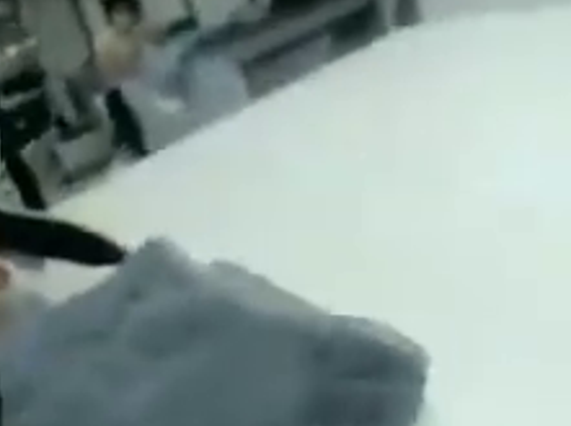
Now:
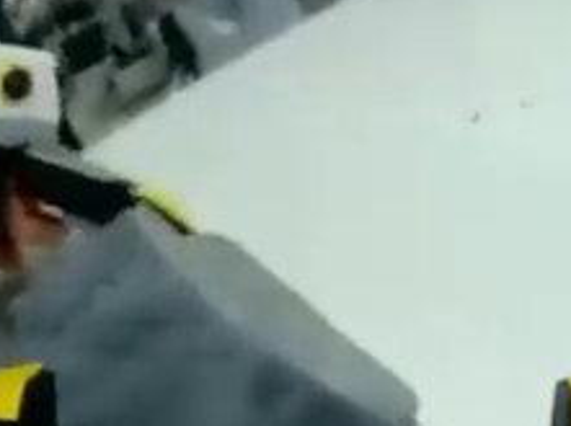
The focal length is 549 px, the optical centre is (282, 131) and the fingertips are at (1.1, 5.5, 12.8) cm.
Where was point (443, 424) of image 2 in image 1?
[445, 406]
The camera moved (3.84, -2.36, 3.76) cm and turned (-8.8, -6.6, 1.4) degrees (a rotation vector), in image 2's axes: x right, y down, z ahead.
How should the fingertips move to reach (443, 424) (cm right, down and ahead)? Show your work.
Match in image 1: (445, 406)
Lens distortion: significant, but it mostly cancels in the depth
With the camera's turn undone = (445, 406) rotated by (8.8, 6.6, -1.4) degrees = (510, 311)
Parallax in y = 311 - 424 = -113 px
Pixels from centre = 311 - 131 = 180 px
Depth = (focal length × move down - pixels from centre × move ahead) / parallax = (549 × (-2.36) - 180 × 3.76) / (-113) = (-1295.64 - 676.8) / (-113) = -1972.44 / (-113) = 17.5 cm
Right of the camera ≈ 5.9 cm
Down from the camera ≈ 10.8 cm
From the fingertips = (right, down, depth) - fingertips = (5.9, 10.8, 17.5) - (1.1, 5.5, 12.8) = (4.8, 5.3, 4.7) cm
Would closing now pinch that exact spot? no
